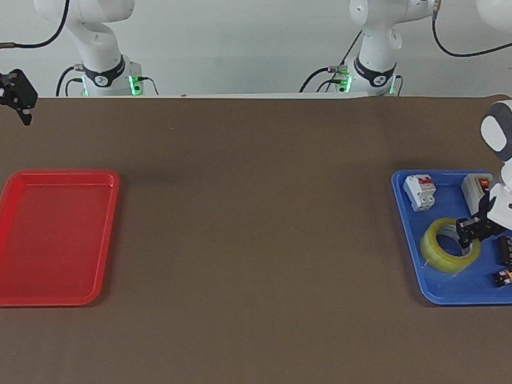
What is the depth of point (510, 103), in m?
0.763
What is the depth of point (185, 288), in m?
0.915
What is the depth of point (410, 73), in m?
2.014
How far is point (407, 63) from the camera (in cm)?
196.8
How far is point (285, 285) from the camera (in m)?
0.921
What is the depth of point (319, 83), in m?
1.459
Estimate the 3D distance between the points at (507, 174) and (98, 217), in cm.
84.0
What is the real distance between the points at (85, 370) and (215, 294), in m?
0.281
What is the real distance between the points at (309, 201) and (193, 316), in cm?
38.4
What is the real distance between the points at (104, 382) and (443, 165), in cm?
92.8
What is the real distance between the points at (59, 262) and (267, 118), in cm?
63.9
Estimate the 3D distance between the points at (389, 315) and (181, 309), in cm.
42.3
